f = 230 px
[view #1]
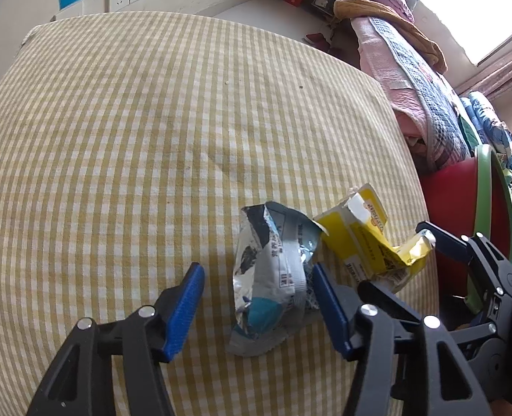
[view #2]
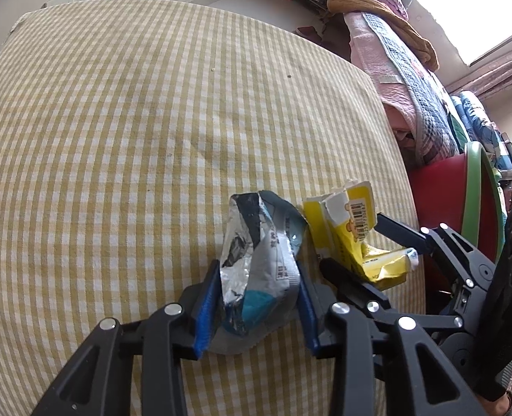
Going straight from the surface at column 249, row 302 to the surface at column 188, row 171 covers 3.4 in.
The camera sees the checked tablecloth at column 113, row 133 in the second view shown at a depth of 4.7 in.
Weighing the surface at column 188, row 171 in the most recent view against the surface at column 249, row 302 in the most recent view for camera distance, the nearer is the surface at column 249, row 302 in the most recent view.
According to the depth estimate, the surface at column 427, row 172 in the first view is 11.9 in from the camera.
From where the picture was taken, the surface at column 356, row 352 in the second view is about 2.1 in away.
